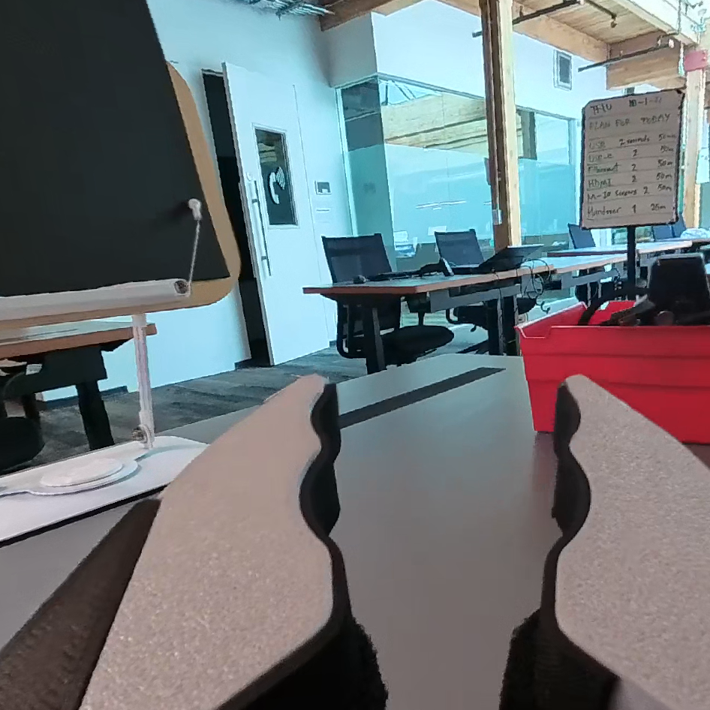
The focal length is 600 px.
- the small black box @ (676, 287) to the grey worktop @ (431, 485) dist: 257 mm
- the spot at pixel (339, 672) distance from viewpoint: 69 mm
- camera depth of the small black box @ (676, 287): 467 mm
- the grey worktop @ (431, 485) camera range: 455 mm
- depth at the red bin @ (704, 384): 447 mm
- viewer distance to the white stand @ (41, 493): 535 mm
